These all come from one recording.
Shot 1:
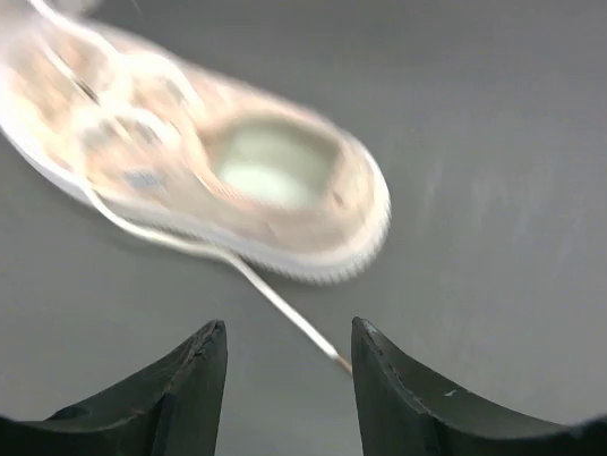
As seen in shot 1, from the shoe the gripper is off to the right.
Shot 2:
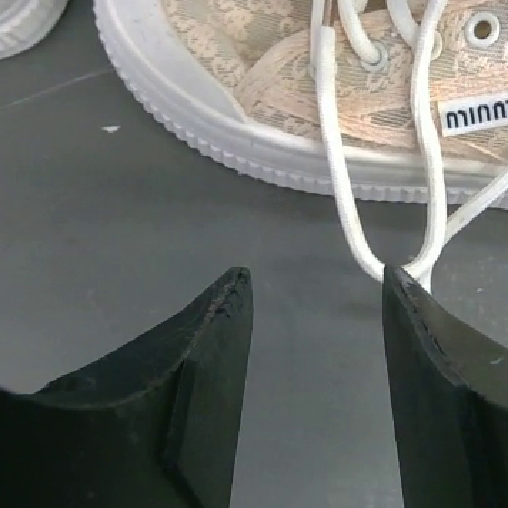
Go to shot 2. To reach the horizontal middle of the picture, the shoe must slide left.
